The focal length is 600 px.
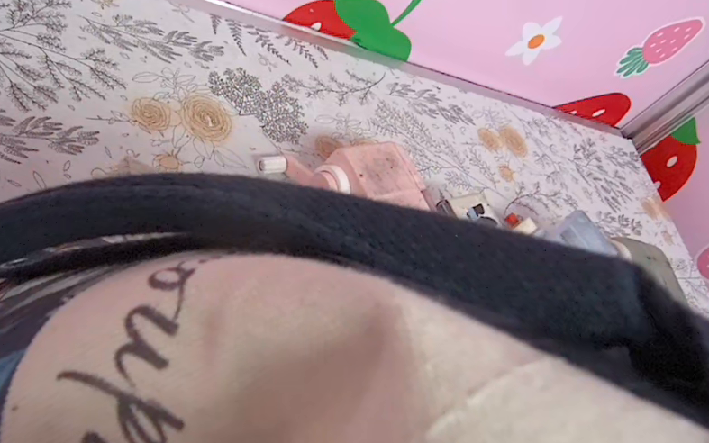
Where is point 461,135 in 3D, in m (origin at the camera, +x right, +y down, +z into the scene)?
(0.100, -0.076, 0.589)

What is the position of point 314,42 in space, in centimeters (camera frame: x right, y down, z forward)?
(-3.8, -14.7, 53.7)

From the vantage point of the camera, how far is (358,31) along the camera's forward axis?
0.586 m

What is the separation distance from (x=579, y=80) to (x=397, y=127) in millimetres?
312

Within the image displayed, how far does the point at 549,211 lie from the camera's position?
60.7cm

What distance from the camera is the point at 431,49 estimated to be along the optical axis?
0.631 meters

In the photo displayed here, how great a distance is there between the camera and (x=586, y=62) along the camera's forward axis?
714 mm

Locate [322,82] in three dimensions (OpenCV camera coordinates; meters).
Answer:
(-0.029, -0.110, 0.515)

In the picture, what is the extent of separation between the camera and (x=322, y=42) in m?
0.542

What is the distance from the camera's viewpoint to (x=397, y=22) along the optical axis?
0.589 metres

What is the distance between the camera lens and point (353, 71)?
21.52 inches

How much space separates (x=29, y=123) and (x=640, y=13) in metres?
0.612

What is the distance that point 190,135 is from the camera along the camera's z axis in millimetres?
409

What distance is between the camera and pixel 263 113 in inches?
18.01
